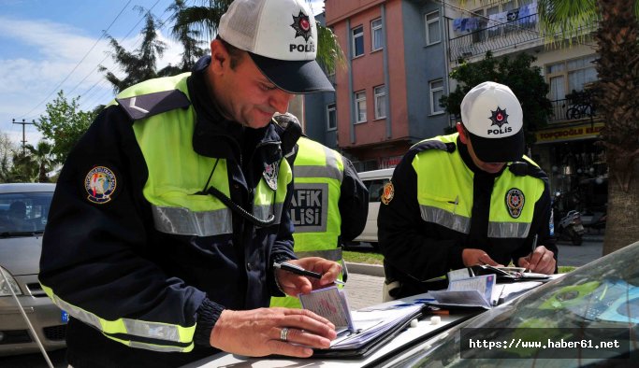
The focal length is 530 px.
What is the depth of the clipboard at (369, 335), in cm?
141.0
